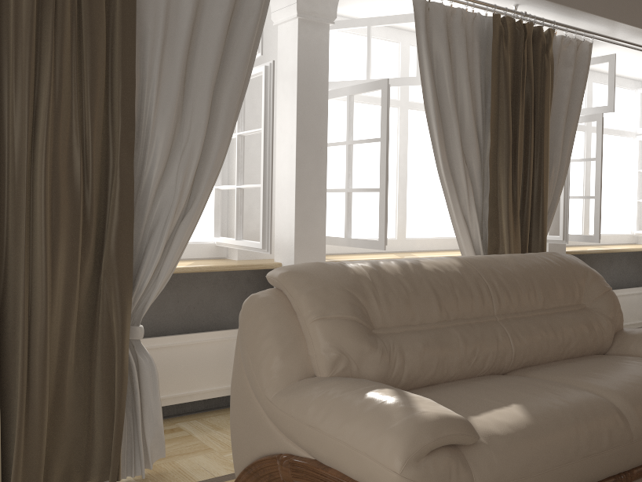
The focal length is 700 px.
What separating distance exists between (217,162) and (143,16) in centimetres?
65

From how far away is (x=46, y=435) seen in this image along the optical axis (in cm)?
259

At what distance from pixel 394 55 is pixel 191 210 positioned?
230 cm

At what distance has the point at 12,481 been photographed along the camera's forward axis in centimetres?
247

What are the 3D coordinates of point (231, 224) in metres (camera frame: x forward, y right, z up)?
(3.92, -0.50, 0.10)

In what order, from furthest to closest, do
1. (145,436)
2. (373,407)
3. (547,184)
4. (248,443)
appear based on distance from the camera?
1. (547,184)
2. (145,436)
3. (248,443)
4. (373,407)

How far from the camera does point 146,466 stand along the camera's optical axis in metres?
2.91

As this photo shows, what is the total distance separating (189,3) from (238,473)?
185 centimetres

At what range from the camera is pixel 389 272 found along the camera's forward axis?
269cm

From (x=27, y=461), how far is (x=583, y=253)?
13.7 feet

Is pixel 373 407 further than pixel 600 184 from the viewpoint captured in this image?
No

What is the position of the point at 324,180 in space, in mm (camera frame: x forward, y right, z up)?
(3724, 19, 322)

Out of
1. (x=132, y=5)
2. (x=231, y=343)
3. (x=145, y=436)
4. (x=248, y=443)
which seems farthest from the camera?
(x=231, y=343)

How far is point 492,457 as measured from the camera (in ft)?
6.55

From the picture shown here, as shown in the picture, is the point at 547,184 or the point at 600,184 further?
the point at 600,184

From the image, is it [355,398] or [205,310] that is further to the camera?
[205,310]

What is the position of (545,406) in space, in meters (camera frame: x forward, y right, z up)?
(2.28, 0.74, -0.54)

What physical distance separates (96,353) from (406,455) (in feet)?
4.79

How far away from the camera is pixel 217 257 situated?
3913 mm

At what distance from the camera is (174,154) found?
9.52 feet

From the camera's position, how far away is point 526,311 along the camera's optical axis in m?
2.99

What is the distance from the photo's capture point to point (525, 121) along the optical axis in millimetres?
4037

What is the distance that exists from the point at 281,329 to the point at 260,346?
94mm
